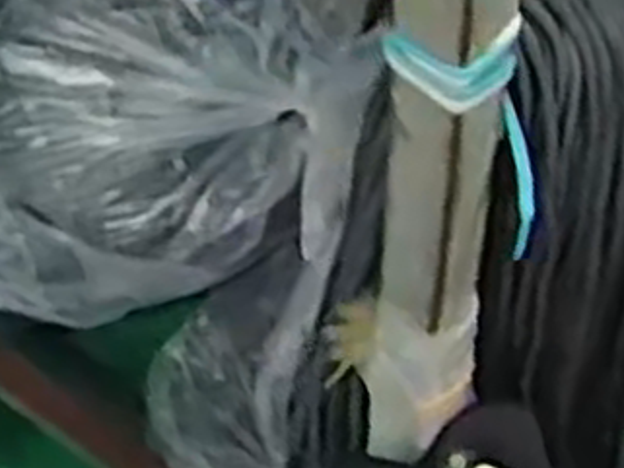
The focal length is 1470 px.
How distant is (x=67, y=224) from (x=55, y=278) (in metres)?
0.049

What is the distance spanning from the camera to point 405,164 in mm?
524

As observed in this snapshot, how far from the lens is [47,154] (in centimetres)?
113.6

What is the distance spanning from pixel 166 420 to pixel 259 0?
0.340 meters

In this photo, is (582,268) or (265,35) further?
(265,35)

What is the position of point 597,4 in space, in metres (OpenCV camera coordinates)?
(0.105, -0.085, 0.539)

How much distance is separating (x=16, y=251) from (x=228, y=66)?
0.216 meters

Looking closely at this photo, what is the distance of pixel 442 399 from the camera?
663 millimetres

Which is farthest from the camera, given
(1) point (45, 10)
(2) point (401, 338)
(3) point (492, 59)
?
(1) point (45, 10)

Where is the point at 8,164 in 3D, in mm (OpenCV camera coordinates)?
(-229, -53, 1145)

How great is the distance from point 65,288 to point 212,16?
0.805ft

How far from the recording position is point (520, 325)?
671mm

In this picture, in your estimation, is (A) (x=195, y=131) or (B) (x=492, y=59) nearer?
(B) (x=492, y=59)

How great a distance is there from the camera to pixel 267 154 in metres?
1.172

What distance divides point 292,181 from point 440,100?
708 mm

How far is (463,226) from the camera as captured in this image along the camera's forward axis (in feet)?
1.822

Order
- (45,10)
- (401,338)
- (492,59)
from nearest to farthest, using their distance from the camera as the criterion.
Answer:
(492,59)
(401,338)
(45,10)

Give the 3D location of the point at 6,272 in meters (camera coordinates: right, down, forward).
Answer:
(-0.237, 0.031, 1.172)

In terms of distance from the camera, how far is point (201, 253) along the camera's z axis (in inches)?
46.33

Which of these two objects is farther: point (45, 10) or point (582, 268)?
point (45, 10)

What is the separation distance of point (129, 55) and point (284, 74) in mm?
119

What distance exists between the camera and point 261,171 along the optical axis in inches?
46.26

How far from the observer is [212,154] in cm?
115.4
